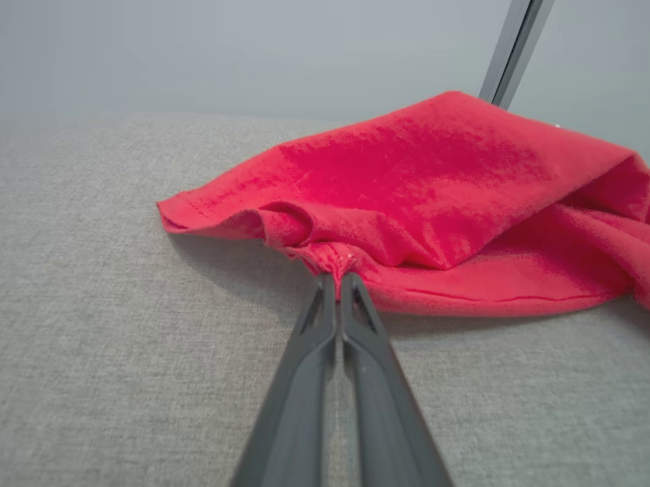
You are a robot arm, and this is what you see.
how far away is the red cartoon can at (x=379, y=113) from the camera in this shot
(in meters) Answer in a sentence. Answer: I can't spot any red cartoon can.
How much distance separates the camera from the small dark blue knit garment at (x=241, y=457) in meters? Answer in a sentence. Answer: This photo doesn't show any small dark blue knit garment.
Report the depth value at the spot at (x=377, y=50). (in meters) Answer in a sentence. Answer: It's about 0.505 m away.
